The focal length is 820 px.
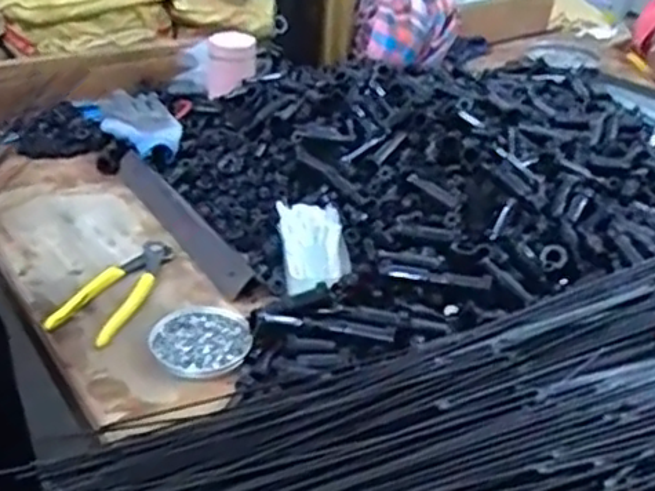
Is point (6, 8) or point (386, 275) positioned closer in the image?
point (386, 275)

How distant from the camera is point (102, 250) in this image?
84.9cm

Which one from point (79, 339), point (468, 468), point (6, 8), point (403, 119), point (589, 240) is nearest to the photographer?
point (468, 468)

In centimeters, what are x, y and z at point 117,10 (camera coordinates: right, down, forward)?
(-52.5, -58.9, 202.7)

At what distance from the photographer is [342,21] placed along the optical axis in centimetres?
125.4

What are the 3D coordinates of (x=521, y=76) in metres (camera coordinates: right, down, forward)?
(0.282, -0.245, 1.203)

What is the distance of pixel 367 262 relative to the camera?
787 mm

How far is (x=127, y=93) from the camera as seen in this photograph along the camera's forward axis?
3.685 feet

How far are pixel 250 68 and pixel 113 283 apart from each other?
0.43 m

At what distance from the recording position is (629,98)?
116.6 centimetres

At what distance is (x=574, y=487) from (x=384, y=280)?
286 mm

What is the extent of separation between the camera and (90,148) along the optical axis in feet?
3.37

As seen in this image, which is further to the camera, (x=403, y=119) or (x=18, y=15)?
(x=18, y=15)

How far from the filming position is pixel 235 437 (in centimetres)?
58.7

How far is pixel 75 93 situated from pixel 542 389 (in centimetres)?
75.4

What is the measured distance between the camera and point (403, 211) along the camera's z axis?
84.5cm

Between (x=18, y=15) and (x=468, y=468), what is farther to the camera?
(x=18, y=15)

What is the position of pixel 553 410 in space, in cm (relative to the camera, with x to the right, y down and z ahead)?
(16.2, 11.8, 59.5)

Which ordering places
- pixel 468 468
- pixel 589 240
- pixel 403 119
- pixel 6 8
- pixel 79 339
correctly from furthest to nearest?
pixel 6 8 → pixel 403 119 → pixel 589 240 → pixel 79 339 → pixel 468 468

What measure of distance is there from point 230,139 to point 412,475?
1.840ft

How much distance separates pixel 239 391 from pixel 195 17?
1.71m

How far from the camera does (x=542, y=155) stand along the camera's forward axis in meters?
0.93

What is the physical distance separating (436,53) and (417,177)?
47.9 centimetres
